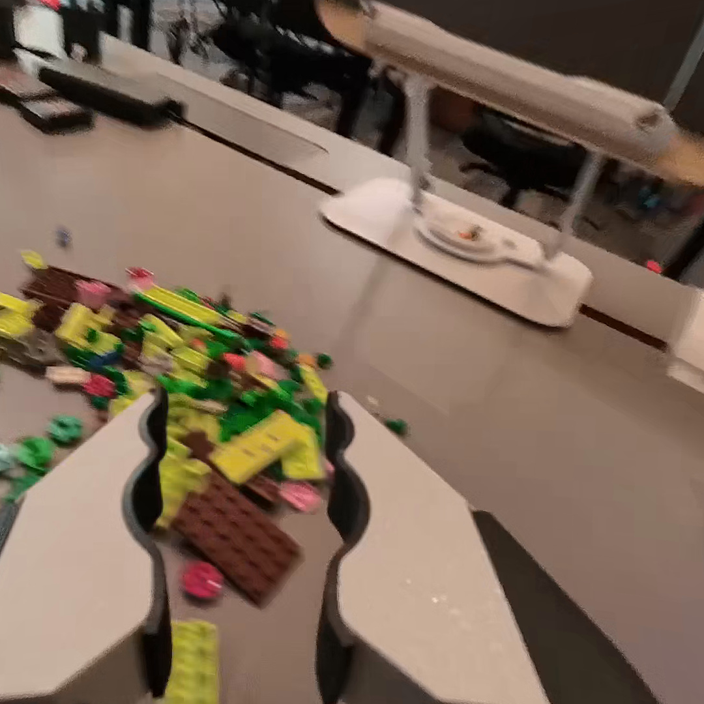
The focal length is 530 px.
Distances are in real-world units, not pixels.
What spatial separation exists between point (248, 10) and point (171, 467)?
207.8 centimetres

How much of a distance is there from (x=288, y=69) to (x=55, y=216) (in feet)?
5.915

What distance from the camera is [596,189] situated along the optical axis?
3.891 meters

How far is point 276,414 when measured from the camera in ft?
0.834

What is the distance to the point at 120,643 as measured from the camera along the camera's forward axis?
0.190 feet

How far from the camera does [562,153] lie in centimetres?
207.3

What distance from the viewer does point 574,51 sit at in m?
0.379

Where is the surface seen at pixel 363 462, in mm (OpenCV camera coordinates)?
(1, 23, 104)

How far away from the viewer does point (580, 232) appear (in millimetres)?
3198

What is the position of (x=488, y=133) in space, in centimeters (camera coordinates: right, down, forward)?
(42.5, -71.0, 213.1)

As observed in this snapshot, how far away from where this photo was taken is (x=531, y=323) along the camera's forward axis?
0.449 metres

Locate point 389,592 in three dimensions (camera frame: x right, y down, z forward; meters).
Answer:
(0.005, 0.036, 0.073)

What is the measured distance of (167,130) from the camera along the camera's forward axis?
1.805ft

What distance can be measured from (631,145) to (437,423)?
0.638 feet

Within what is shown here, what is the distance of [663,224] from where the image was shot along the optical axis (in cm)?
371.2
